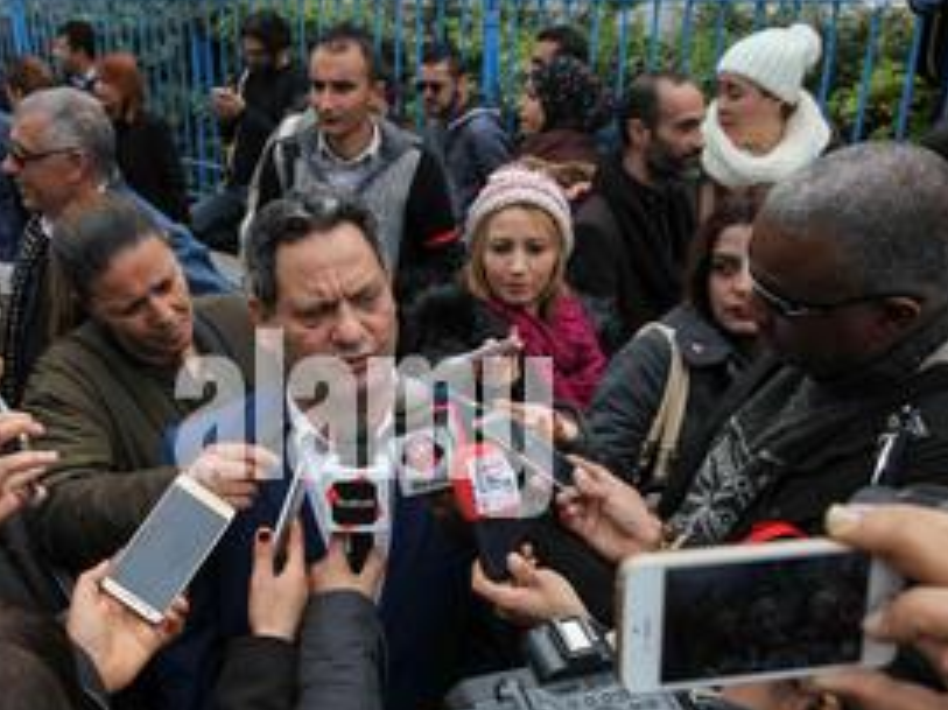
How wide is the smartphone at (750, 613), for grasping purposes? 6.5 cm
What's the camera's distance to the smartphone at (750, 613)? 61.9 cm
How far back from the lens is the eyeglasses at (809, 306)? 88.3 cm
